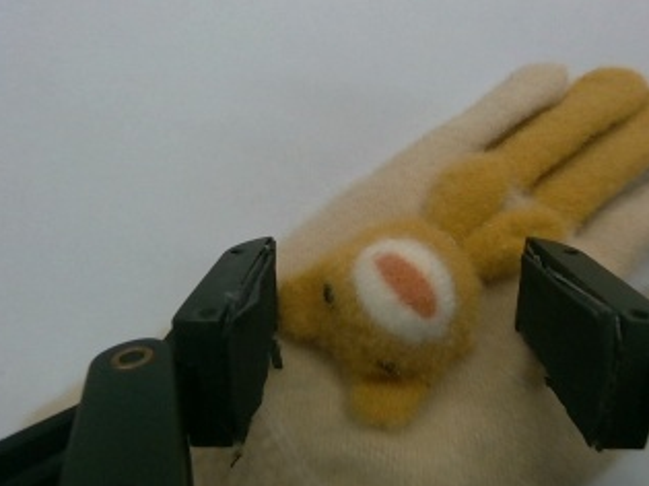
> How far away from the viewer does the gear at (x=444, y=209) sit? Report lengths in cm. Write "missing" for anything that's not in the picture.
missing
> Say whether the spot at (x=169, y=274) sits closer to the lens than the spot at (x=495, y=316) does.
no
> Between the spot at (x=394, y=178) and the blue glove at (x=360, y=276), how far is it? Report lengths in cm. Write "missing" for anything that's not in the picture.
missing
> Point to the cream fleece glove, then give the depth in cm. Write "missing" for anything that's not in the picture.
(x=499, y=204), 11.7 cm
